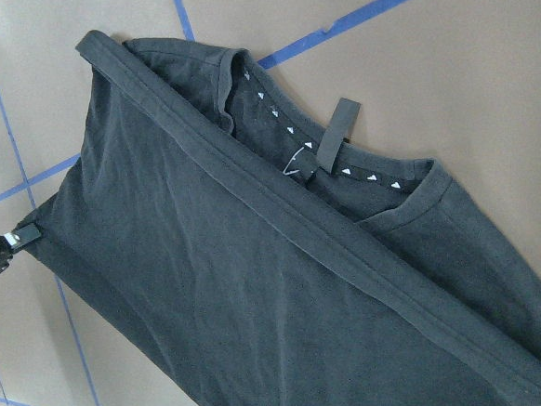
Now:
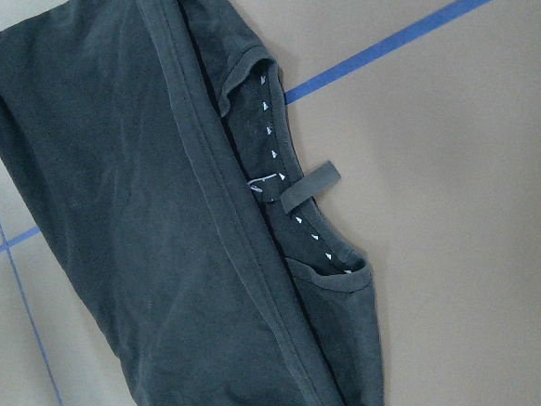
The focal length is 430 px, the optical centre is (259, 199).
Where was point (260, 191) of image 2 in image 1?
moved
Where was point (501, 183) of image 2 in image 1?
out of view
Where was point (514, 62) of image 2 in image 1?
out of view
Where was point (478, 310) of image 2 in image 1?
out of view
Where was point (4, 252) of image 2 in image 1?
[24, 191]
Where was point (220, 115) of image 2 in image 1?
moved
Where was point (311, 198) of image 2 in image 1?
moved
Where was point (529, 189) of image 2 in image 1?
out of view
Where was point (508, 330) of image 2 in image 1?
out of view
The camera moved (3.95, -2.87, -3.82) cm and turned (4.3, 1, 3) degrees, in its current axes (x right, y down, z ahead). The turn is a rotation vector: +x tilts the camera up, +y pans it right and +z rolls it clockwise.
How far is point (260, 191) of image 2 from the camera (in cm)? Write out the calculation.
Match in image 1: it moved, so can't triangulate
Estimated depth ≈ 36.9 cm
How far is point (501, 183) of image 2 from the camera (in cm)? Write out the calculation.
Match in image 1: out of view, so can't triangulate
Estimated depth ≈ 27.1 cm
